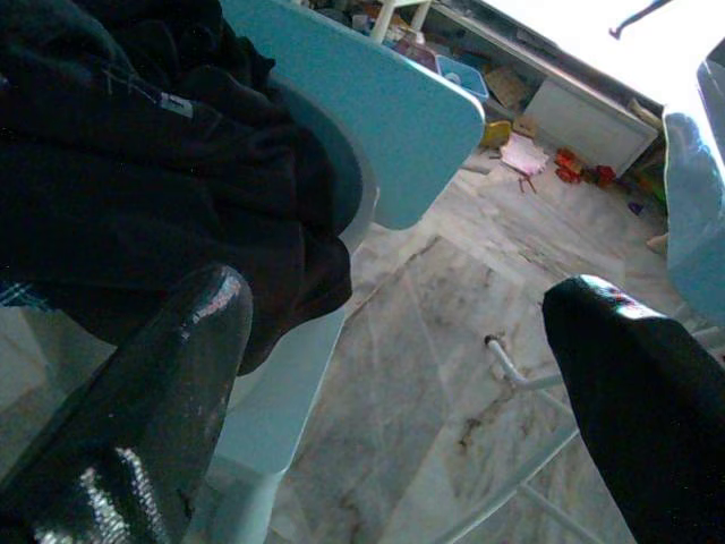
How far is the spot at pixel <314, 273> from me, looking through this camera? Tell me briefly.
From where the picture was taken, the spot at pixel <314, 273> is about 11.0 in away.
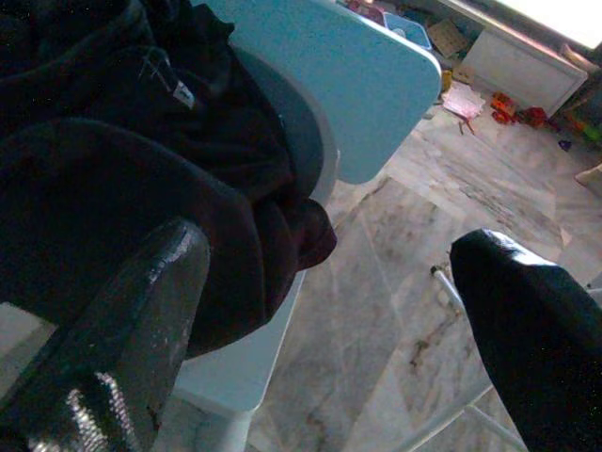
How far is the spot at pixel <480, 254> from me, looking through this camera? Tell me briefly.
From where the picture was taken, the spot at pixel <480, 254> is about 3.5 in away.
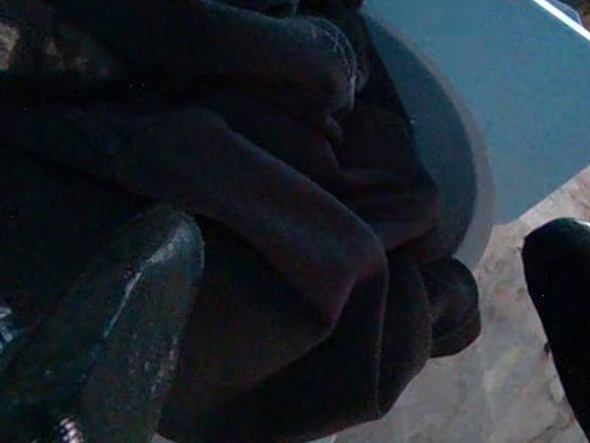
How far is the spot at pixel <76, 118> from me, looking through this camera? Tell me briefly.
From where the picture was taken, the spot at pixel <76, 118> is about 6.1 in away.
